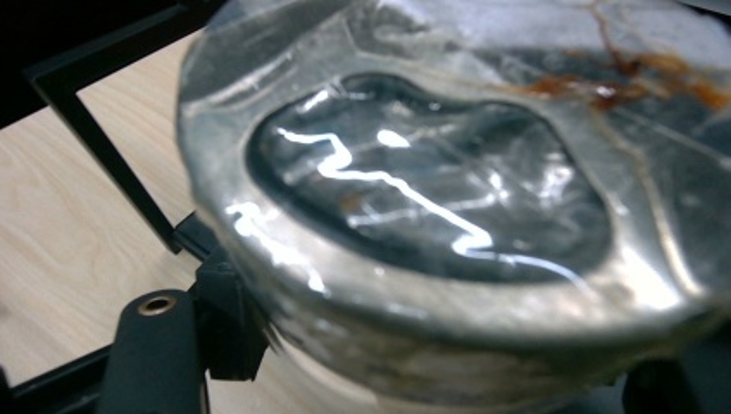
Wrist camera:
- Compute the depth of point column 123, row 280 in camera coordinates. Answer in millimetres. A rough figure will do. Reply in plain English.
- The distance between the lens and point column 123, row 280 is 231 millimeters.
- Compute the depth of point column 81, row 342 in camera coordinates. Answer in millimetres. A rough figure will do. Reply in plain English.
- The distance between the lens and point column 81, row 342 is 209 millimeters.
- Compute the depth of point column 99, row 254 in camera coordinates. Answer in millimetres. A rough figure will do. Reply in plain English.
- The distance between the lens and point column 99, row 254 is 241 millimeters.
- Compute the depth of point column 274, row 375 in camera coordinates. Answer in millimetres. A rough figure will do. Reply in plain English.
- The distance between the lens and point column 274, row 375 is 198 millimeters.
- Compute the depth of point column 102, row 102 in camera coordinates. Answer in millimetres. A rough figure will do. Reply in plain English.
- The distance between the lens and point column 102, row 102 is 319 millimeters.
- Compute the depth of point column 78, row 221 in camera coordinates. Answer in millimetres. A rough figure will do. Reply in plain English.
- The distance between the lens and point column 78, row 221 is 256 millimeters.
